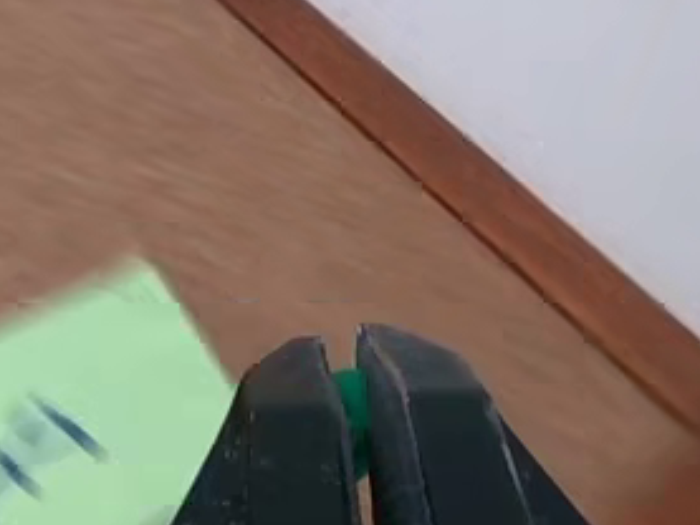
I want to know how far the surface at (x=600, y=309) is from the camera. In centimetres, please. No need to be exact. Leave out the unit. 21
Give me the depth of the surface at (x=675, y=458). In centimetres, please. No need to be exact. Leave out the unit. 19
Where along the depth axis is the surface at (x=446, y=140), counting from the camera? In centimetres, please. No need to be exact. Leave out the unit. 23
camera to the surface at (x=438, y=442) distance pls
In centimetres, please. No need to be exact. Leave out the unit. 8
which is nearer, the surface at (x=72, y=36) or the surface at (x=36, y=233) surface at (x=36, y=233)
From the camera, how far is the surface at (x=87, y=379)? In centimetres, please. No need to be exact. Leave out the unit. 18
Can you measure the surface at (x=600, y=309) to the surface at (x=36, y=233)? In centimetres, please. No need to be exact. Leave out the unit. 12
